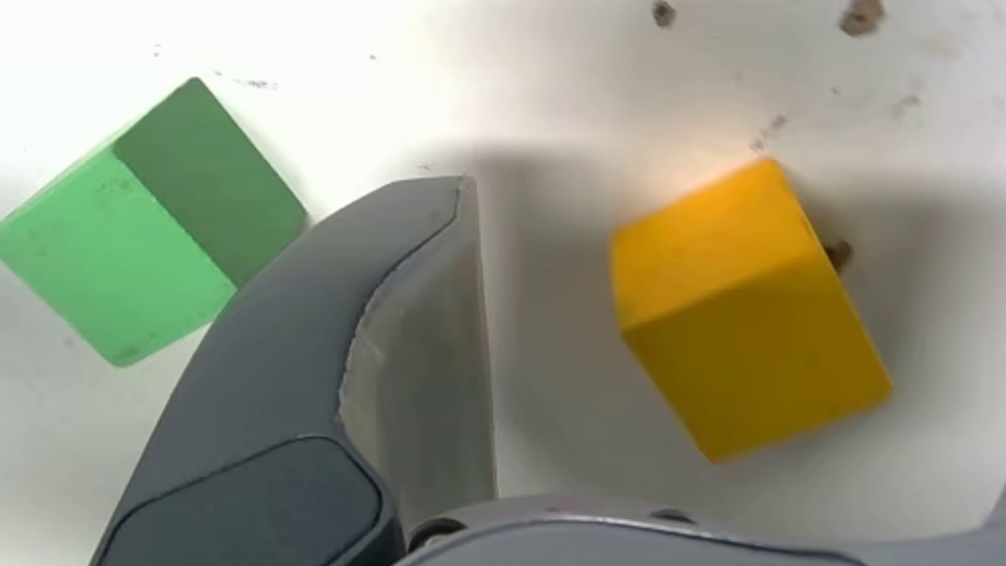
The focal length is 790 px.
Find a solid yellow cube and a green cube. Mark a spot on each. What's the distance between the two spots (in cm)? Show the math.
Solid yellow cube: at (736, 312), depth ≈ 14.5 cm
Green cube: at (138, 245), depth ≈ 15.4 cm
Offset across the image ≈ 11.5 cm
Depth offset = 15.4 − 14.5 = 0.9 cm
Total distance = √(offset across the image² + depth offset²) = √(11.5² + 0.9²) = 11.5 cm
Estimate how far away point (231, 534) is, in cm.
6.8
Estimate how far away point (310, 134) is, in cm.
18.1
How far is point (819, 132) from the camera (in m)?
0.17
